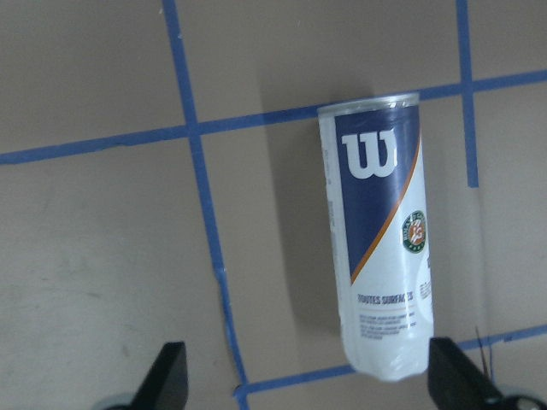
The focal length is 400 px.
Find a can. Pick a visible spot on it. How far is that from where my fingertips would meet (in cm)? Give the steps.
Where the fingertips would meet: pixel (304, 349), depth ≈ 16.0 cm
Can: pixel (371, 136), depth ≈ 26.7 cm
Ahead = object depth − fingertip depth = 26.7 − 16.0 = 10.7 cm
Right of the fingertips ≈ 5.3 cm
Down from the fingertips ≈ -10.5 cm
Distance = √(ahead² + right² + down²) = √(10.7² + 5.3² + (-10.5)²) = 15.9 cm
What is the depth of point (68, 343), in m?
0.346
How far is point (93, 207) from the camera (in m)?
0.329
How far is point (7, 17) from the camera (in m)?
0.300
